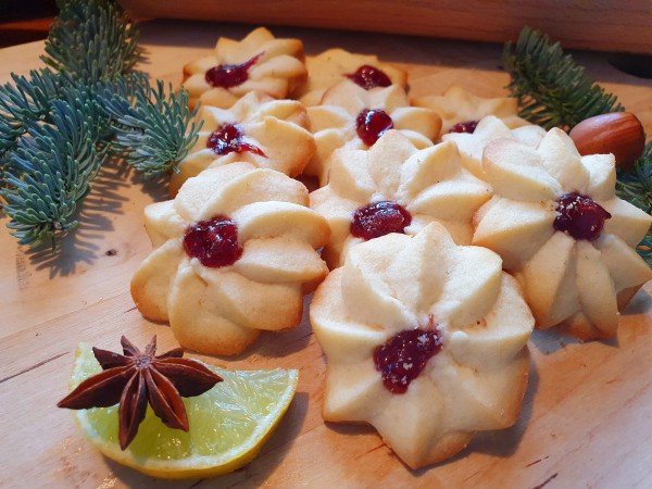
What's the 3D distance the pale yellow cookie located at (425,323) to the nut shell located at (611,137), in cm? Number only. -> 9
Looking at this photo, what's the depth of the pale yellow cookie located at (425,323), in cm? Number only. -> 22
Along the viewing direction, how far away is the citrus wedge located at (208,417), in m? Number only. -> 0.22
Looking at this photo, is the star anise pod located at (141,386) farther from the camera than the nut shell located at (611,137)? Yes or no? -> no
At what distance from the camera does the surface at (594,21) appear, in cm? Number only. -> 34
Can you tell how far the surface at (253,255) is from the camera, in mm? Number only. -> 239
